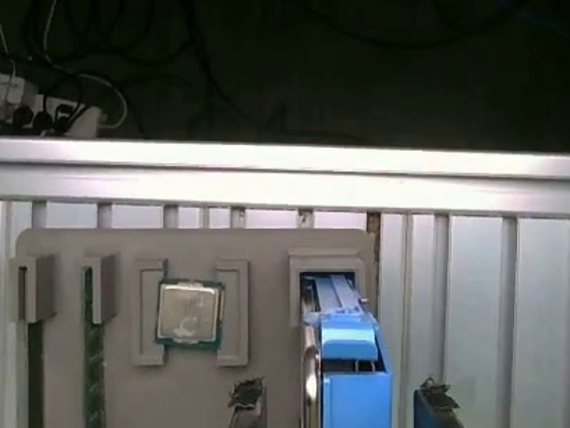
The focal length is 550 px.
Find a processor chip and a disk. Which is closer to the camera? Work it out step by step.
Processor chip: pixel (187, 312), depth: about 30.3 cm
Disk: pixel (351, 400), depth: about 16.3 cm
Depths: 16.3 < 30.3
Answer: disk
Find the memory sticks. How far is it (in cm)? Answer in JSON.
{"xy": [91, 371], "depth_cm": 29.8}
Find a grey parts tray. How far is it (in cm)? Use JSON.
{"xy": [198, 266], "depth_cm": 31.2}
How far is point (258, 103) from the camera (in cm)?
114.2
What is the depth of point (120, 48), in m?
1.155
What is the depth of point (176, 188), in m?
0.324
